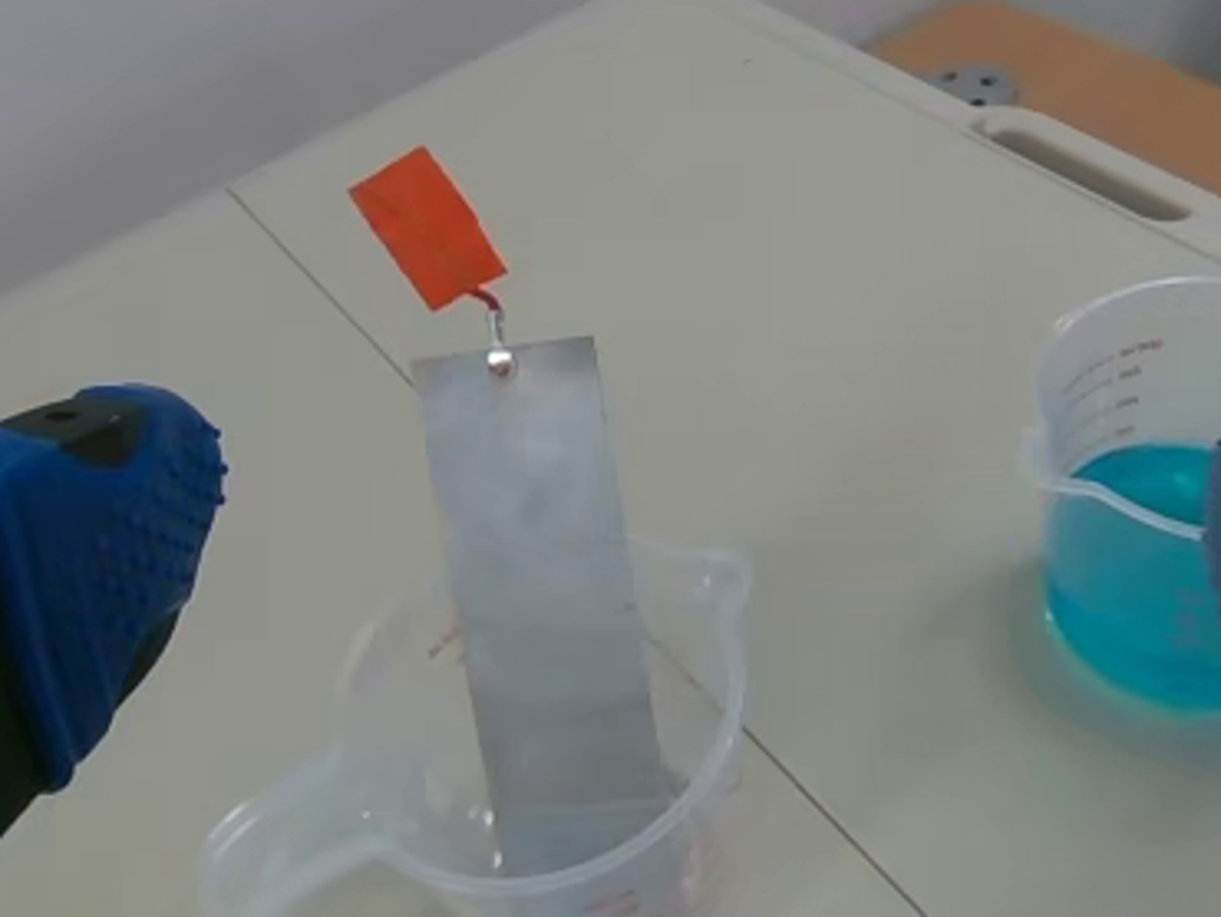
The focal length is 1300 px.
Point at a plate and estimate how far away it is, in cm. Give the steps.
Pixel: (556, 611)
Opposite edges: (457, 621), (636, 588)
Apparent size = √((636 − 457)² + (621 − 588)²) = 182 px
Actual size ≈ 4.4 cm
Distance from the camera = focal length × actual size ÷ apparent size = 1300 × 4.4 ÷ 182 = 31.4 cm
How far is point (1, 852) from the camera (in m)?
0.380
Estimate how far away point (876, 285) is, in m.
0.501
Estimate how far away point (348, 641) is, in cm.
41.7
